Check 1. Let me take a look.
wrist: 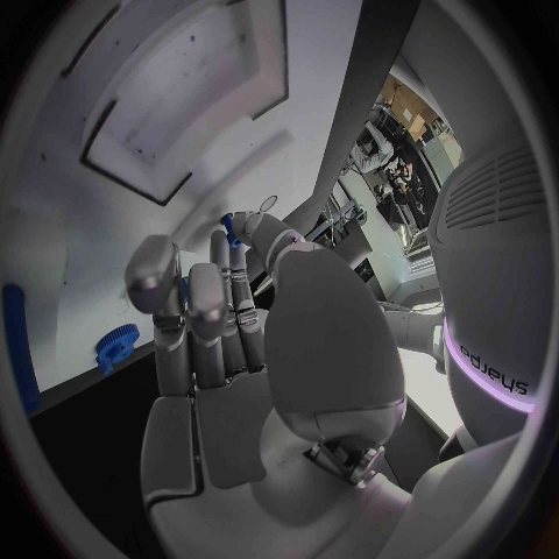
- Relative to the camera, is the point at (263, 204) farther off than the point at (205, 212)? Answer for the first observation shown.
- Yep.
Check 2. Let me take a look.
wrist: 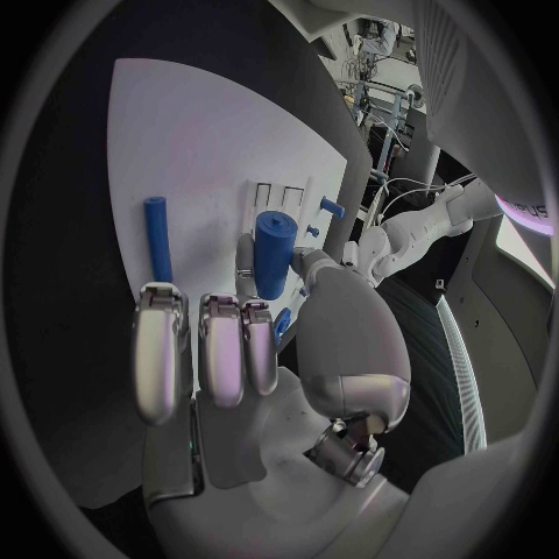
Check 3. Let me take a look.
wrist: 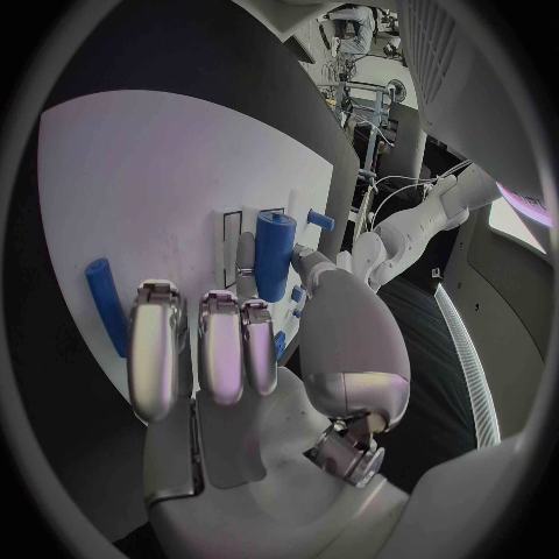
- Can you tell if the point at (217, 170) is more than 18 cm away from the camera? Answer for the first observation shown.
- Nope.
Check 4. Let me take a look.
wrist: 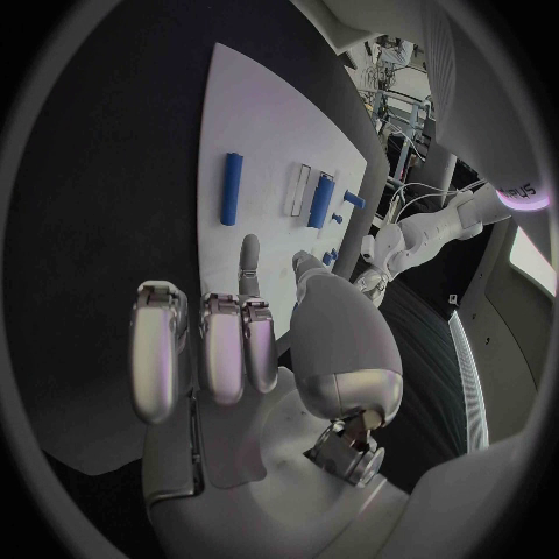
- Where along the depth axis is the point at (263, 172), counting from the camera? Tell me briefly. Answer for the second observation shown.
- Roughly 14.6 cm.
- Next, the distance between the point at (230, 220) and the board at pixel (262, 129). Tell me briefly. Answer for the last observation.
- Close to 7.8 cm.
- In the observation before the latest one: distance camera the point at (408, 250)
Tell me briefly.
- Somewhere near 27.5 cm.
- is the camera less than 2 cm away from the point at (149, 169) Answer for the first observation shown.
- Nope.
